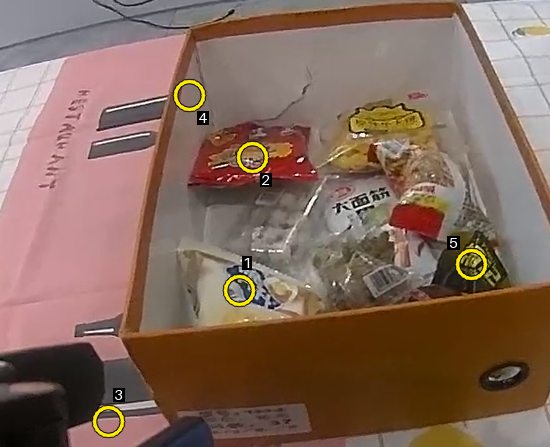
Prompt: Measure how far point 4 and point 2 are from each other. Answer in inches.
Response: 2.6 inches

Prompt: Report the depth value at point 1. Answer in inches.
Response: 13.8 inches

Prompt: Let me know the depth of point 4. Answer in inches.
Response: 18.1 inches

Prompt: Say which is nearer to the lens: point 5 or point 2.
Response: point 5

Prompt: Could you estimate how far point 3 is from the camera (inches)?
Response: 14.7 inches

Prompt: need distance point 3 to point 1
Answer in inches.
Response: 4.7 inches

